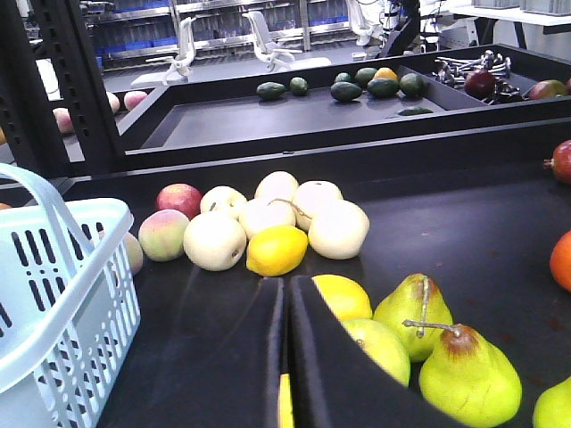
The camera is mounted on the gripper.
distance from camera to the yellow lemon near <277, 251>? -> 571 millimetres
How far is pixel <25, 136> from me, looking through this camera? -> 832 millimetres
What's the distance to pixel <463, 137> from the camera position? -> 803 millimetres
